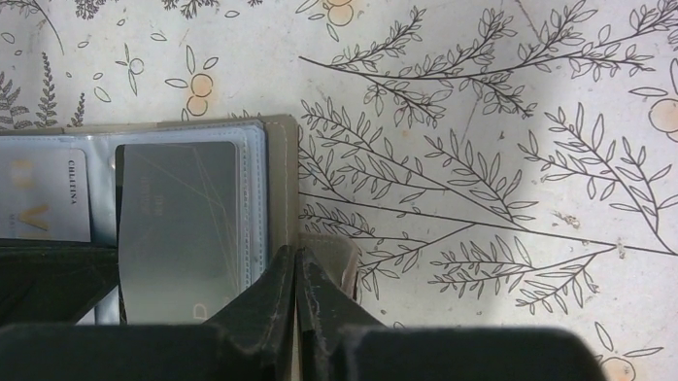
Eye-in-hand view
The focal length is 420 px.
The gap from the gripper tips to the pale VIP credit card seen at 17,186 is around 119 millimeters.
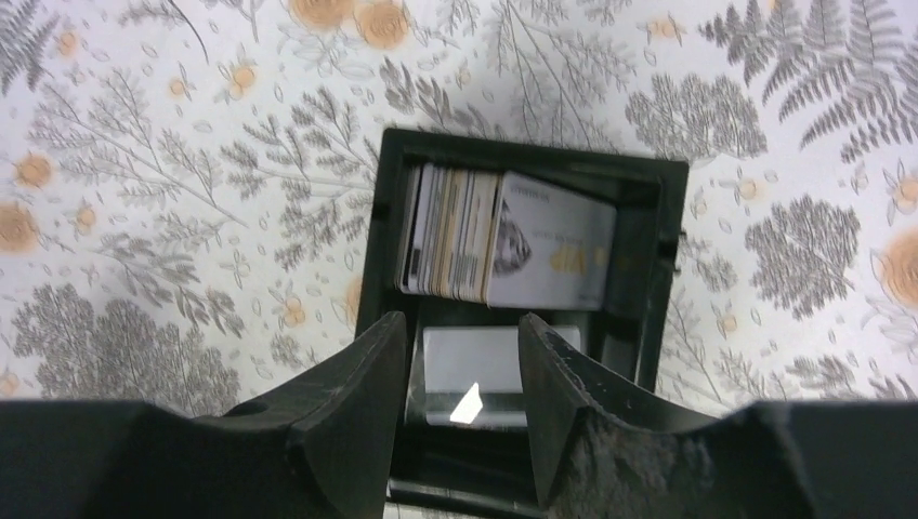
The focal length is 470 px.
The gap from the gripper tips to the black box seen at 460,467 is around 126 millimeters.
